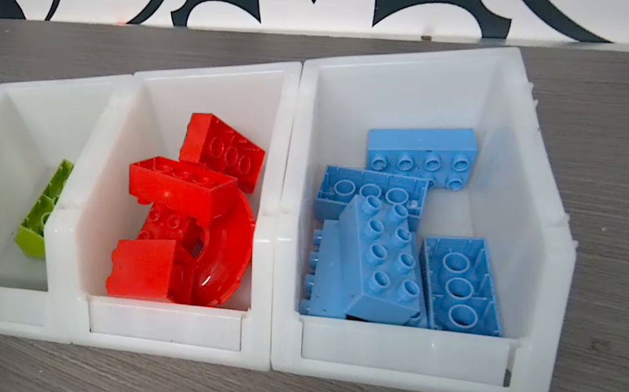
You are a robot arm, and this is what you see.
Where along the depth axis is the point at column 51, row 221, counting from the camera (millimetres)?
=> About 234 mm from the camera.
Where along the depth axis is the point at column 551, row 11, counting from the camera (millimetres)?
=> About 485 mm from the camera.
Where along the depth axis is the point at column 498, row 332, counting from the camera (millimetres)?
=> About 251 mm from the camera.
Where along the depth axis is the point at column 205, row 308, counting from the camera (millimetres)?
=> About 235 mm from the camera.
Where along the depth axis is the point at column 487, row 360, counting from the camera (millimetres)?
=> About 226 mm from the camera.
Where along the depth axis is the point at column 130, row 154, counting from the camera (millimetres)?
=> About 295 mm from the camera.
